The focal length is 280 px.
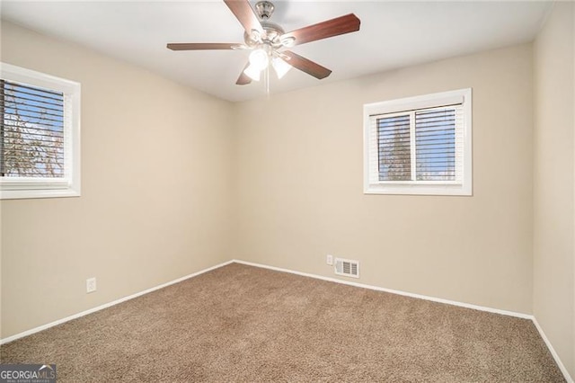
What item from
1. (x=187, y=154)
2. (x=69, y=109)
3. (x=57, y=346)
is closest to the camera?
(x=57, y=346)

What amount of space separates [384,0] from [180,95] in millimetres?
2593

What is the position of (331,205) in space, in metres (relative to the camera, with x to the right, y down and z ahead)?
(0.56, 0.18, 3.58)

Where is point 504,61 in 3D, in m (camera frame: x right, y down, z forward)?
(2.00, -1.20, 2.60)

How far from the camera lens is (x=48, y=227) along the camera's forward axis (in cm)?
242

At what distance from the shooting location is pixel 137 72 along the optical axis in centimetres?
307

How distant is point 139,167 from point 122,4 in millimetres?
1616

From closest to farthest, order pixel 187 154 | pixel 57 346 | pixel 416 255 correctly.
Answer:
pixel 57 346 < pixel 416 255 < pixel 187 154

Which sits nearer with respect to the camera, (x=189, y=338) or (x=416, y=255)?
(x=189, y=338)

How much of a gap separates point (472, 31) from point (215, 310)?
338 cm

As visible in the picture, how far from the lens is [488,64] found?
2.67m

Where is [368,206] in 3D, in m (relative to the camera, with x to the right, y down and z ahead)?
(0.96, 0.17, 3.33)

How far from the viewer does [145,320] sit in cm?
257

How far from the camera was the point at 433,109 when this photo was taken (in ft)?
9.78

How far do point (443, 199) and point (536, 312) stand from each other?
3.95 feet

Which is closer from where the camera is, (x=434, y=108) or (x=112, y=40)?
(x=112, y=40)

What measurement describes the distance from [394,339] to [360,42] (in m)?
2.54

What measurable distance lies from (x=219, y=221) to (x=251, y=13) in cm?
310

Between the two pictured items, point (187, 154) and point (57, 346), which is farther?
point (187, 154)

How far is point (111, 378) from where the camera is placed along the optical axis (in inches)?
71.2

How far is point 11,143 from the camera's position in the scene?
7.42ft

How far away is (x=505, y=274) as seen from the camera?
8.69ft

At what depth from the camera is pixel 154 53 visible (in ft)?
9.05
